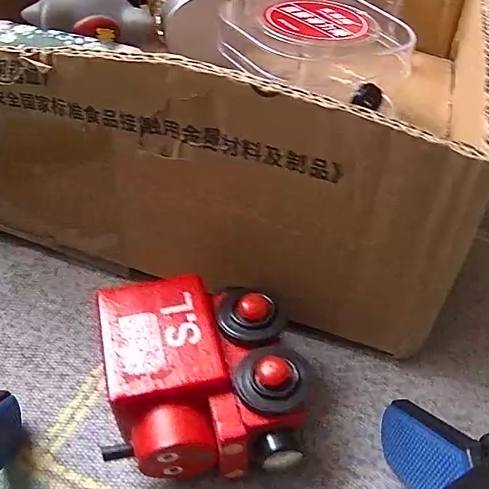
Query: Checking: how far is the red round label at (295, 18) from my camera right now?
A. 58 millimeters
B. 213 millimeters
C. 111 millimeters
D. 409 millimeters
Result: B. 213 millimeters
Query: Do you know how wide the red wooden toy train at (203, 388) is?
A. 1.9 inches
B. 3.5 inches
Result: A. 1.9 inches
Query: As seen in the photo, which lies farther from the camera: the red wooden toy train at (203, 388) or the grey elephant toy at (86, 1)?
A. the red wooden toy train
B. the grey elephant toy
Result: B. the grey elephant toy
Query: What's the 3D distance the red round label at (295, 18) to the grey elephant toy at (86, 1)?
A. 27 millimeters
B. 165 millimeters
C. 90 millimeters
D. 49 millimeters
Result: C. 90 millimeters
